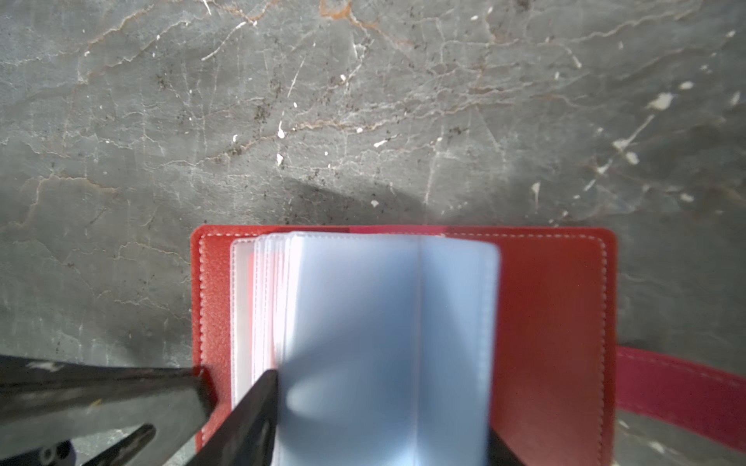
Query: Using clock directions with 12 straight ahead, is the strap at column 666, row 393 nearer 9 o'clock or 3 o'clock for someone in front of the camera facing it?
(A) 3 o'clock (B) 9 o'clock
Result: B
Query: After exchanging the two side halves of this picture, would the right half contain the strap at column 666, row 393?
(A) no (B) yes
Result: A
